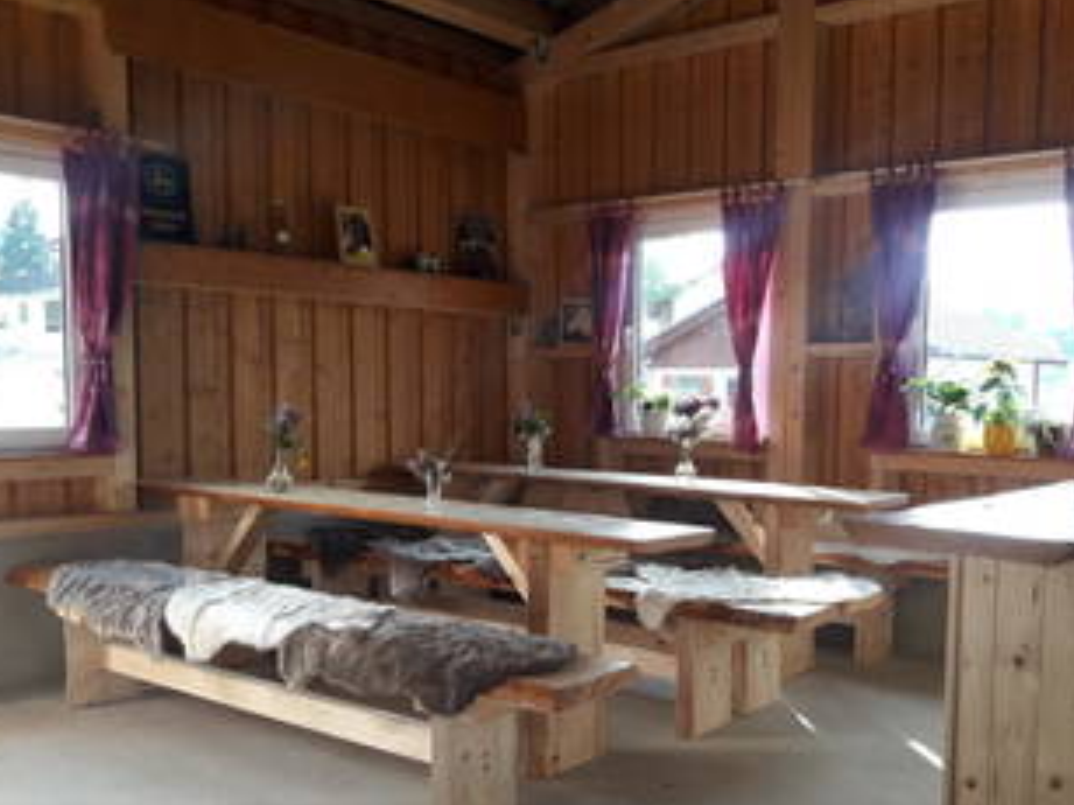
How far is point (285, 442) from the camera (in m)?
4.23
